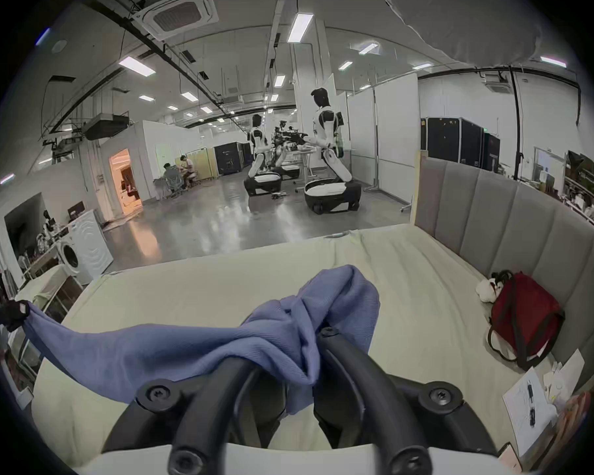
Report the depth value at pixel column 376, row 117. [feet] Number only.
7.8

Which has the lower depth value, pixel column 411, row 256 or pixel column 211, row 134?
pixel column 411, row 256

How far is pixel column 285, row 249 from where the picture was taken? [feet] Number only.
2.6

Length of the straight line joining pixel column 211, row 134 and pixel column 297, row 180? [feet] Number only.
16.9

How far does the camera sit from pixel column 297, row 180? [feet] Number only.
13.8

